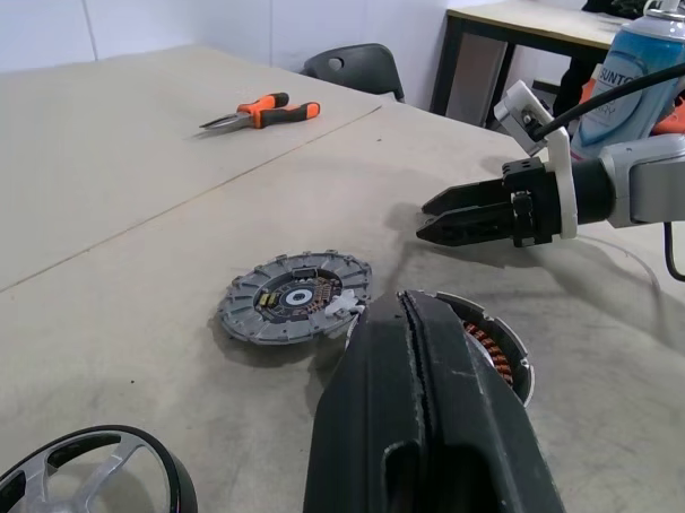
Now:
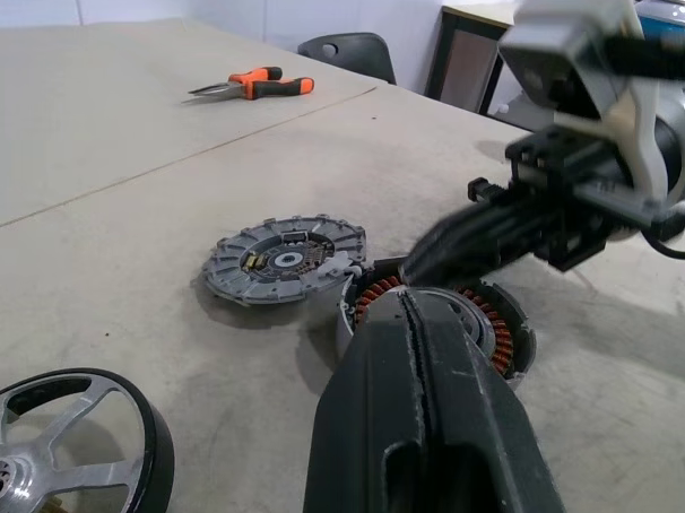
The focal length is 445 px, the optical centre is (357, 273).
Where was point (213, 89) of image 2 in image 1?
[222, 122]
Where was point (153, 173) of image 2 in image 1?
[168, 213]
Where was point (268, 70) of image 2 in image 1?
[275, 97]
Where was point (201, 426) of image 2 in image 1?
[221, 469]
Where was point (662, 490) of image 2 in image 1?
out of view
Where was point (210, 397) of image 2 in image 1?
[229, 440]
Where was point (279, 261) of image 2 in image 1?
[290, 299]
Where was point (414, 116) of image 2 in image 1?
[419, 136]
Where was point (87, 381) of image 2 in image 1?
[117, 437]
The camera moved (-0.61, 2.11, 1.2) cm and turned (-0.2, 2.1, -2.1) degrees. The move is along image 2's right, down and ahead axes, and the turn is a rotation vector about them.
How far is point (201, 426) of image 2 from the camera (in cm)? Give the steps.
Match in image 1: (221, 469)
Lens distortion: small
With the camera's turn undone = (221, 469) rotated by (0.2, -2.1, 2.1) degrees = (196, 464)
Disparity in y = 464 - 426 = 38 px
Pixels from centre = 464 - 273 = 191 px
Depth = (focal length * move down - pixels from centre * move ahead) / disparity = (445 * 2.11 - 191 * 1.2) / 38 = (938.95 - 229.2) / 38 = 709.75 / 38 = 18.7 cm
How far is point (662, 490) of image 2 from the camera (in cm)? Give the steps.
Match in image 1: out of view, so can't triangulate
Estimated depth ≈ 19.0 cm
